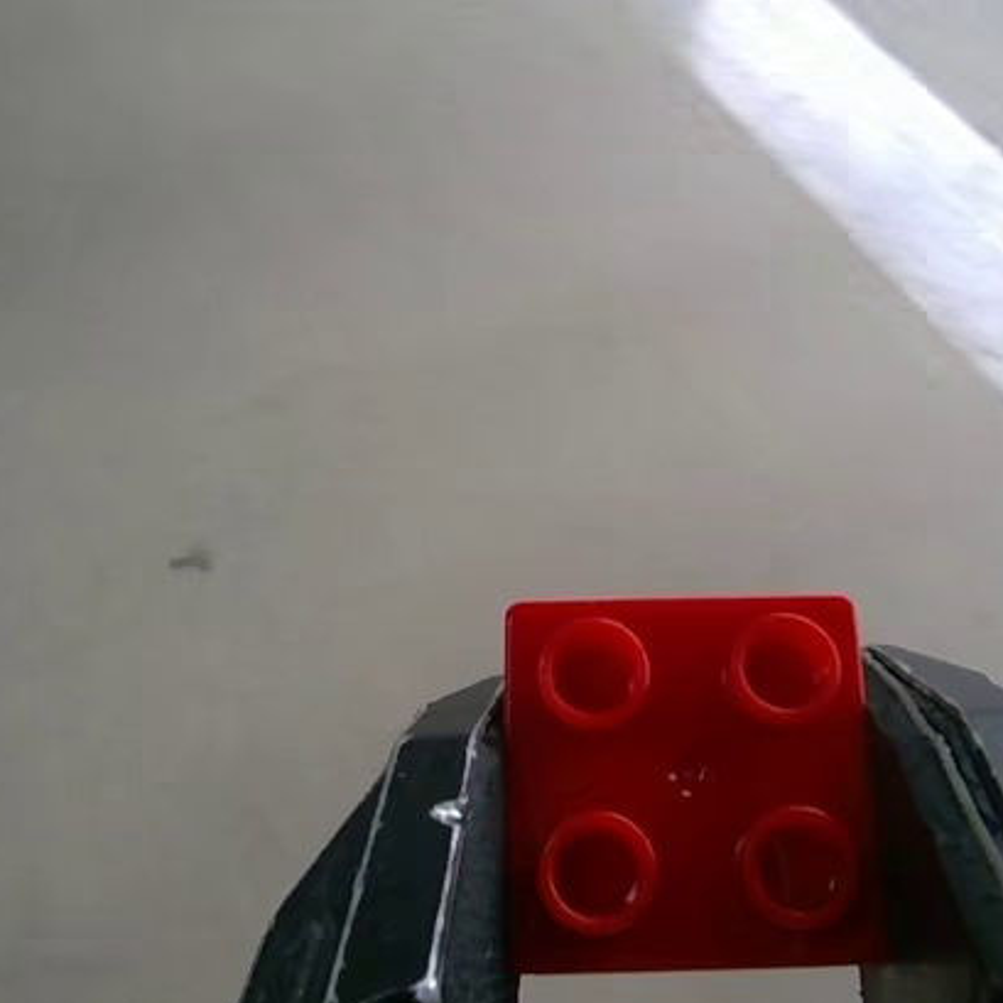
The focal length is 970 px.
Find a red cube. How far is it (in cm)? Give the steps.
Location: (687, 783)
Edges: (689, 599), (698, 969)
Apparent span = √((698 − 689)² + (969 − 599)²) = 370 px
Physical span ≈ 3.1 cm
Distance = focal length × physical span ÷ apparent span = 970 × 3.1 ÷ 370 = 8.1 cm
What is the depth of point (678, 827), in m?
0.080
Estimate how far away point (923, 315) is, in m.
0.243
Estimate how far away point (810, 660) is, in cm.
8.4
